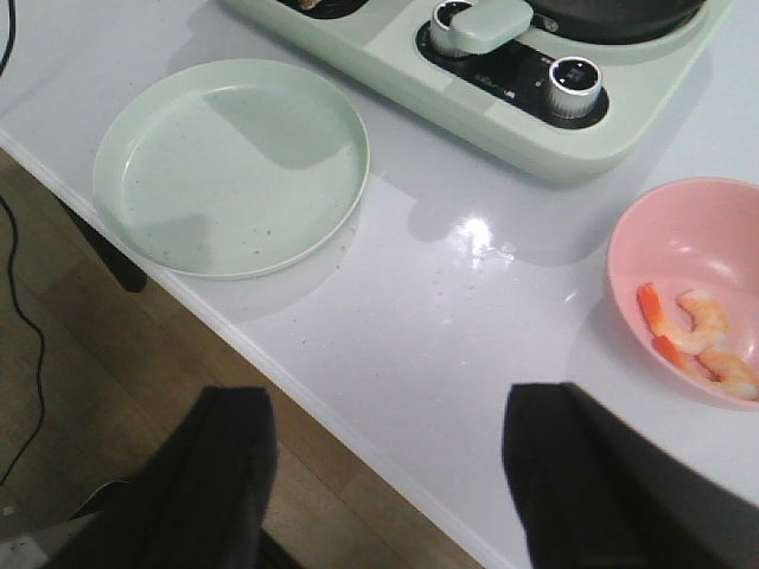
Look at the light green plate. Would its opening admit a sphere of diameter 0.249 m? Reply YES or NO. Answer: NO.
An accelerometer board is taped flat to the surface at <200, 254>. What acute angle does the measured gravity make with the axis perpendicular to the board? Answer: 2°.
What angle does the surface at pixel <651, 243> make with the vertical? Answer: 30°.
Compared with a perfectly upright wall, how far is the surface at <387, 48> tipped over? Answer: 86°.
